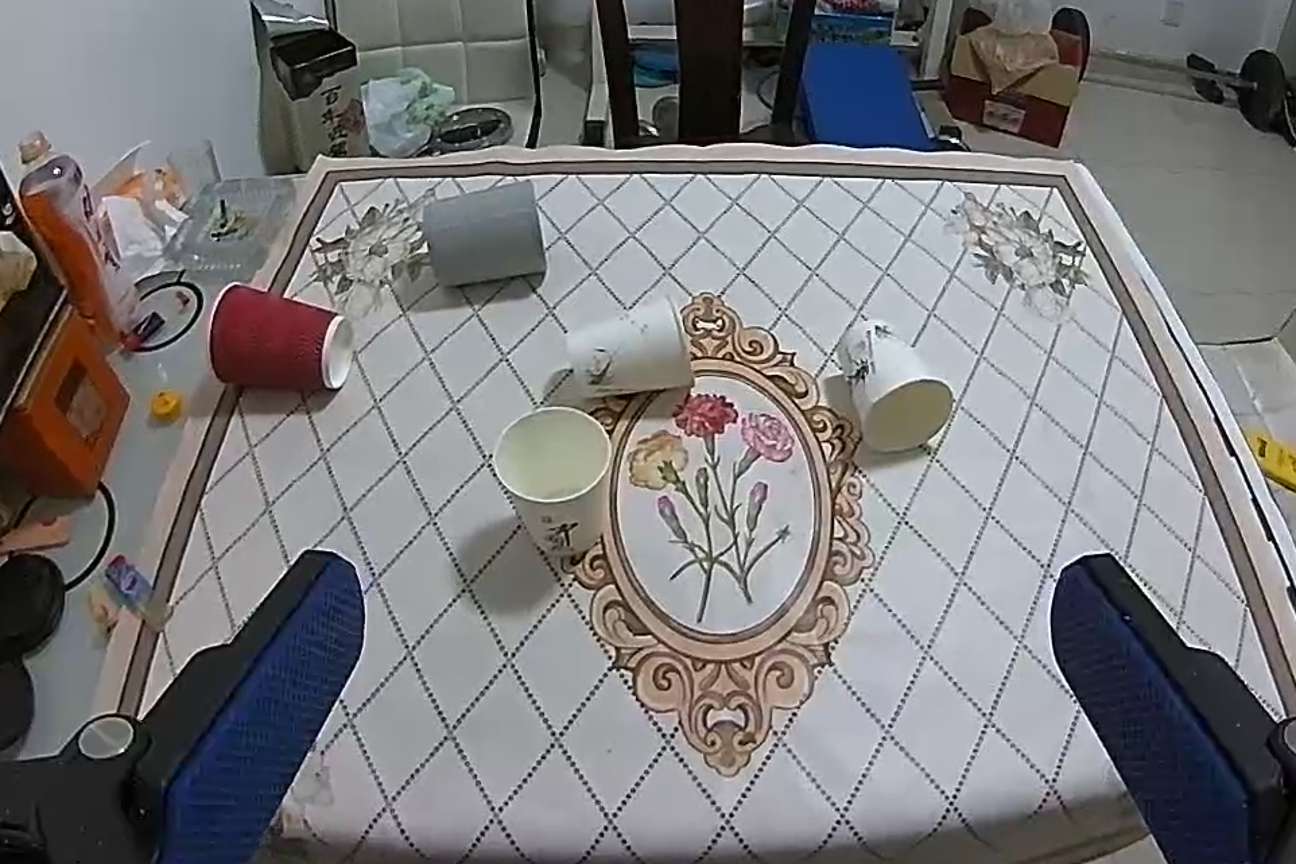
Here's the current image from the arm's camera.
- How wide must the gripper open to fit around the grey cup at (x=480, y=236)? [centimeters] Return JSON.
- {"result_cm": 10.5}
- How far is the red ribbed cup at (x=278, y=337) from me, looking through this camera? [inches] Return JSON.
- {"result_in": 24.2}
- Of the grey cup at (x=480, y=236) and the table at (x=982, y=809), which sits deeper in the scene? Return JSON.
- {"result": "grey cup"}
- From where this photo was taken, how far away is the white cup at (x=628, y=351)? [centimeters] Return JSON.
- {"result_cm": 63.1}
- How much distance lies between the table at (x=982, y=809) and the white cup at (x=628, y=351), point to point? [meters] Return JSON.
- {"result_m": 0.414}
